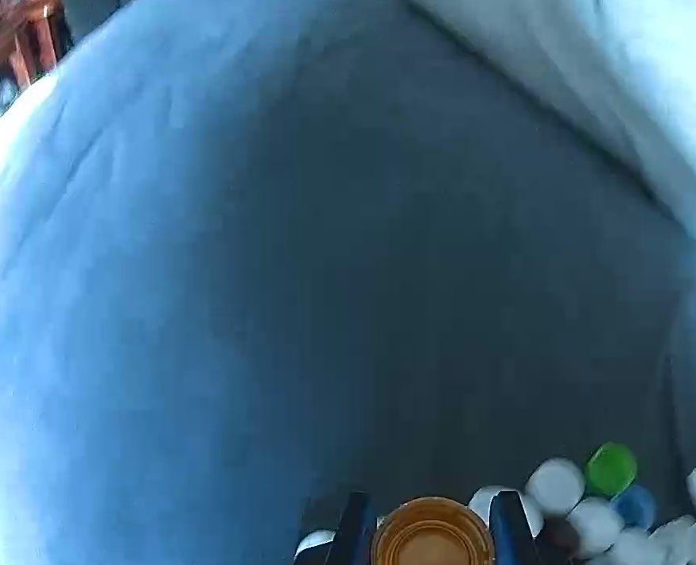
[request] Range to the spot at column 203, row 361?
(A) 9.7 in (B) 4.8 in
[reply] A
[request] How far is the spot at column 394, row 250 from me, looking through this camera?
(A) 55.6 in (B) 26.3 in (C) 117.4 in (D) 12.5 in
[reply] D
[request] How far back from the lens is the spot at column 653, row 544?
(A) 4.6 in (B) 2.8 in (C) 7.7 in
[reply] C
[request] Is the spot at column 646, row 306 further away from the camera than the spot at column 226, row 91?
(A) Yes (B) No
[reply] B
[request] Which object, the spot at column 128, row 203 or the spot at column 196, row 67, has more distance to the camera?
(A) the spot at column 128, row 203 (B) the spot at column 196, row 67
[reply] B
